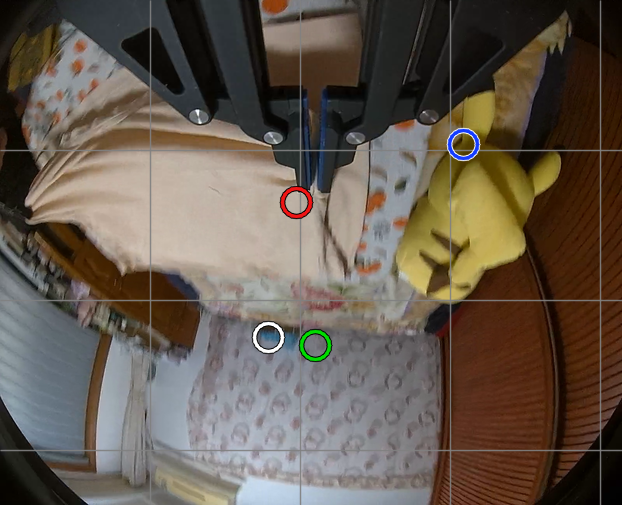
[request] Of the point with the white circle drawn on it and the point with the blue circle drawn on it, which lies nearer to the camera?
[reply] point with the blue circle drawn on it
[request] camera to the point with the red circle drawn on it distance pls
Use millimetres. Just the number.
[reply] 237
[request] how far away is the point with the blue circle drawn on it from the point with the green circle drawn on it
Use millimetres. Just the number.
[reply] 1936
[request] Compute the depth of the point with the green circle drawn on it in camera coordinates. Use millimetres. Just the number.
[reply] 1962
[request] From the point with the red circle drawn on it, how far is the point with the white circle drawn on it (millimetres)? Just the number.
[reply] 1923
